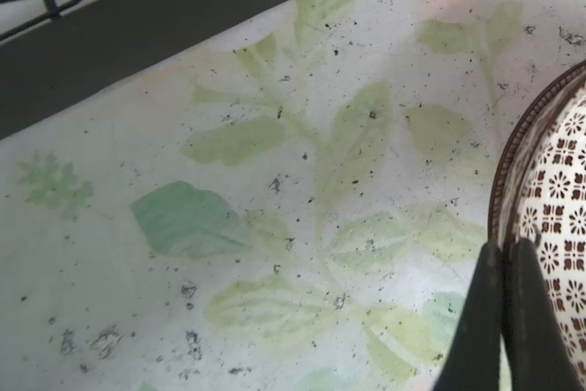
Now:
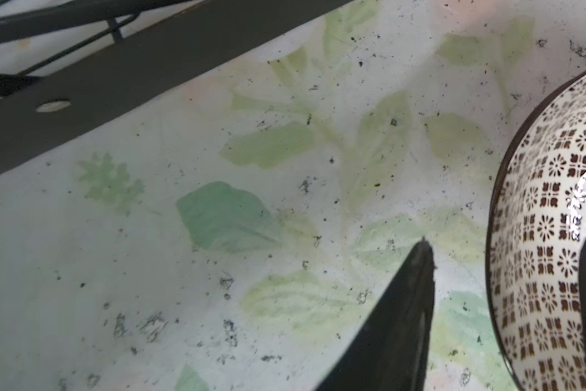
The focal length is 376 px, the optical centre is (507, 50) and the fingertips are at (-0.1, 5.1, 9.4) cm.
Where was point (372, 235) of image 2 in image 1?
[350, 236]
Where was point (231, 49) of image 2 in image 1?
[189, 35]
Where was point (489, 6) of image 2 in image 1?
out of view
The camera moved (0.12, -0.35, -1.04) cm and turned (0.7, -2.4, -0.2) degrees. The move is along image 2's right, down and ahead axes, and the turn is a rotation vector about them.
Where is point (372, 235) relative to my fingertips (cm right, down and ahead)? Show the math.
In image 1: (350, 236)
Lens distortion: small
Without the rotation = (350, 236) rotated by (-0.7, 2.4, 0.2) degrees = (367, 238)
Parallax in x = 367 − 372 = -5 px, too small to triangulate
Depth ≈ 18.7 cm
Right of the camera ≈ -6.7 cm
Down from the camera ≈ 8.6 cm
Offset = (right, down, depth) − fingertips = (-6.7, 8.6, 18.7) − (-0.1, 5.1, 9.4) = (-6.6, 3.5, 9.3) cm
Between the fingers? no
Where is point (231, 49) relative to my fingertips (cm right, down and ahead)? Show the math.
In image 1: (189, 35)
Lens distortion: small
Without the rotation = (189, 35) rotated by (-0.7, 2.4, 0.2) degrees = (215, 39)
Parallax in x = 215 − 231 = -16 px
Pixels from centre = 215 − 507 = -292 px
Depth = (focal length × move right − pixels from centre × move ahead) / parallax = (376 × 0.12 − (-292) × (-1.04)) / (-16) = (45.12 − 303.68) / (-16) = -258.56 / (-16) = 16.2 cm
Right of the camera = (x − centre x) × depth / focal length = (231 − 507) × 16.2 / 376 = -11.9 cm
Down from the camera = (y − centre y) × depth / focal length = (49 − 50) × 16.2 / 376 = 0.0 cm
Offset = (right, down, depth) − fingertips = (-11.9, 0.0, 16.2) − (-0.1, 5.1, 9.4) = (-11.8, -5.1, 6.8) cm
Between the fingers? no
